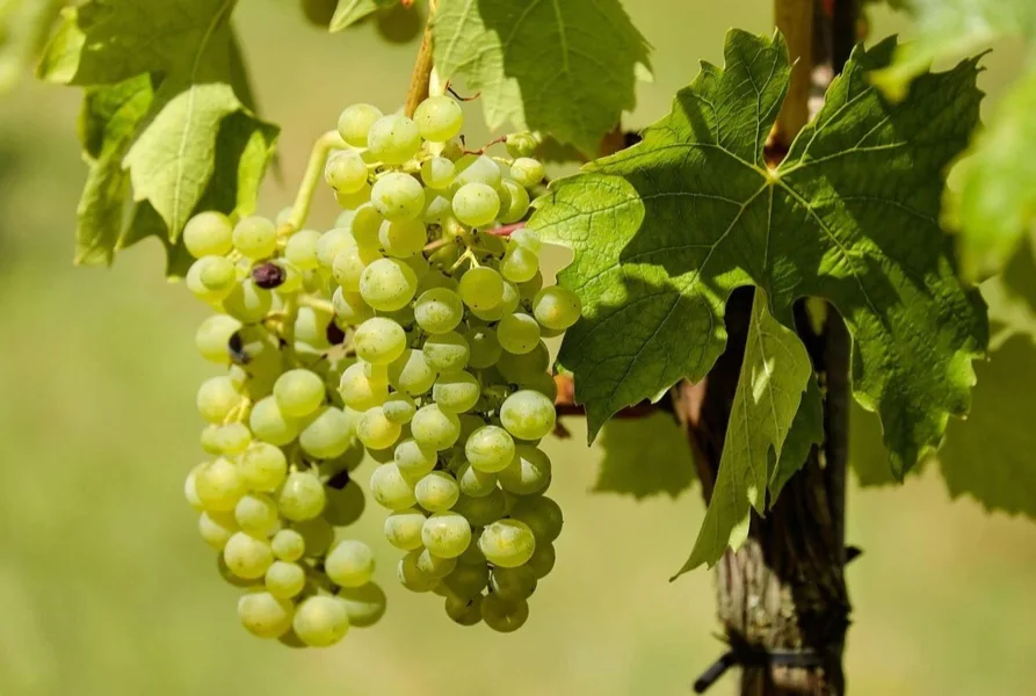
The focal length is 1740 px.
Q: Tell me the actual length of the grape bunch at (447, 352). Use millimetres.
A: 157 mm end to end.
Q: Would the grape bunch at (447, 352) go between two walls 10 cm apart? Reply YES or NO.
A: YES
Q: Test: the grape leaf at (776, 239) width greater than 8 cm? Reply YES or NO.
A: YES
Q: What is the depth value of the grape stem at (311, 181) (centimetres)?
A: Roughly 59.1 cm from the viewpoint.
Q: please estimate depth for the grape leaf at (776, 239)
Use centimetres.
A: It's roughly 53.9 cm from the lens.
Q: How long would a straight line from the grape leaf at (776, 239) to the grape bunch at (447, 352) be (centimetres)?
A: That's roughly 11.0 cm.
